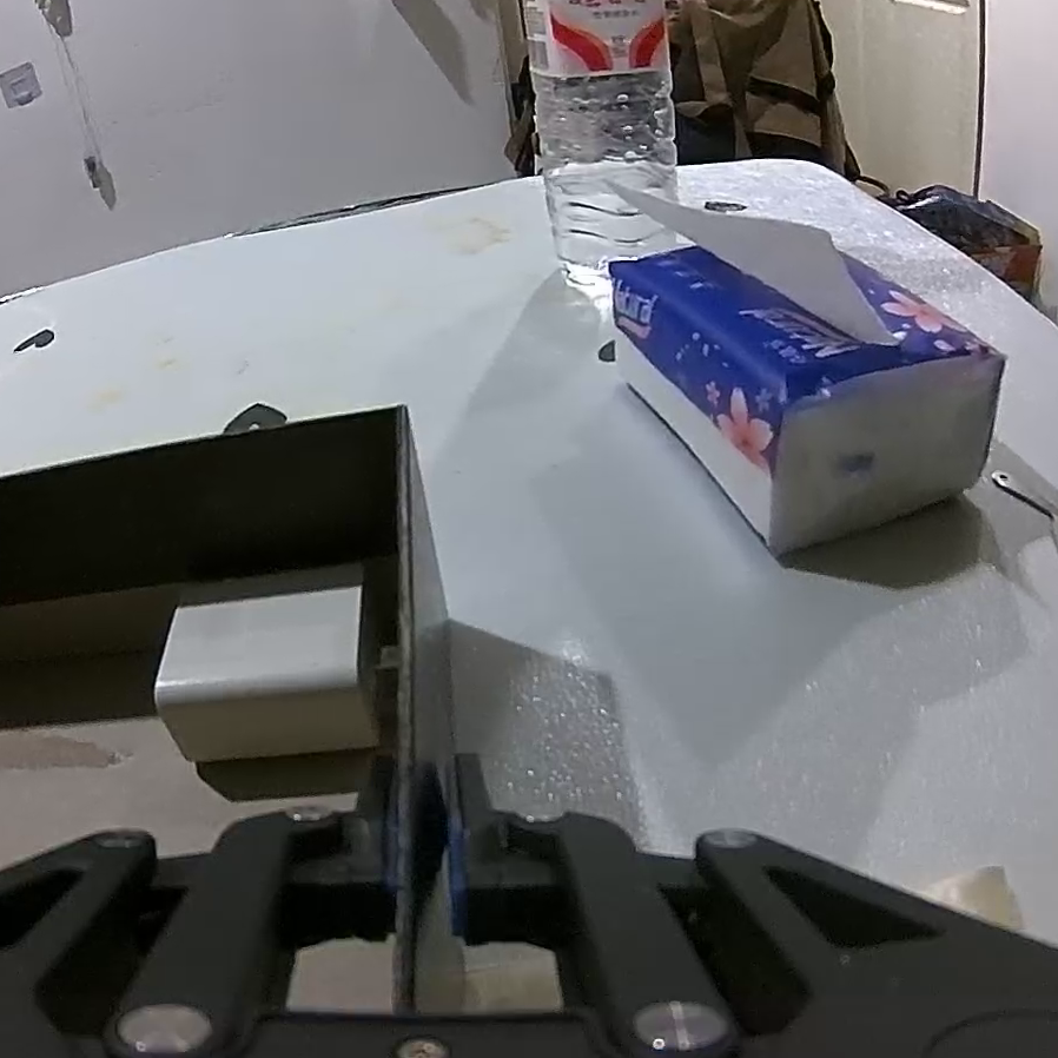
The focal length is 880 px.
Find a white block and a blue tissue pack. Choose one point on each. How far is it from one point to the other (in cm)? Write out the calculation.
White block: pixel (264, 659), depth ≈ 19.8 cm
Blue tissue pack: pixel (826, 436), depth ≈ 21.4 cm
Offset in the image plane ≈ 15.3 cm
Depth offset = 21.4 - 19.8 = 1.6 cm
Straight-line distance = √(offset in the image plane² + depth offset²) = √(15.3² + 1.6²) = 15.4 cm
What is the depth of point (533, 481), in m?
0.285
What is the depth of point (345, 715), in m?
0.196
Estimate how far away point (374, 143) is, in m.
1.078
